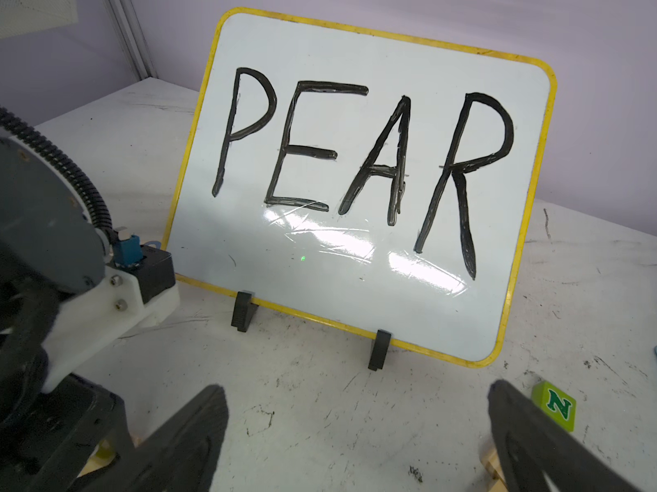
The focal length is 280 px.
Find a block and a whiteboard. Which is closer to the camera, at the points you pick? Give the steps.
Block: at (557, 404), depth ~ 25.4 cm
Whiteboard: at (281, 228), depth ~ 28.0 cm
Compare the depths: 25.4 < 28.0
Answer: block
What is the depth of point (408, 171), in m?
0.271
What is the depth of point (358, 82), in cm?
28.0
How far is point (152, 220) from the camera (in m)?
0.358
